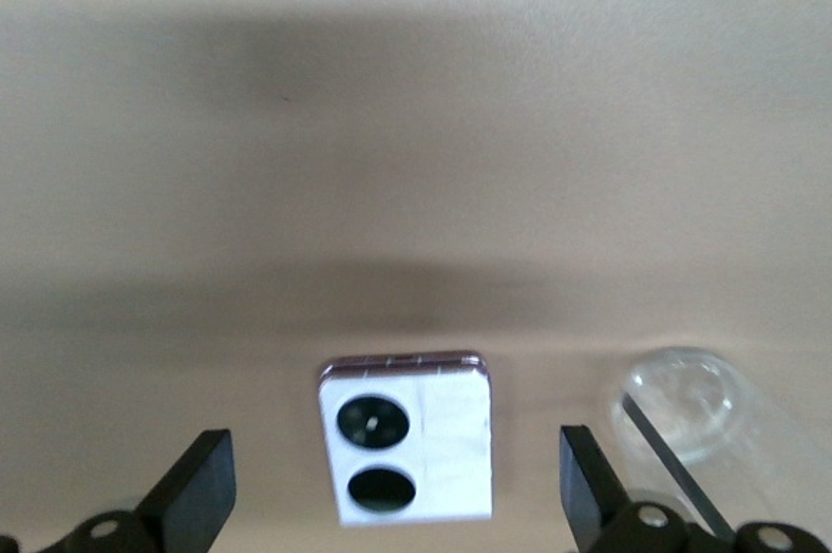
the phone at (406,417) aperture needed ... 7.4 cm
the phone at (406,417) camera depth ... 24.2 cm
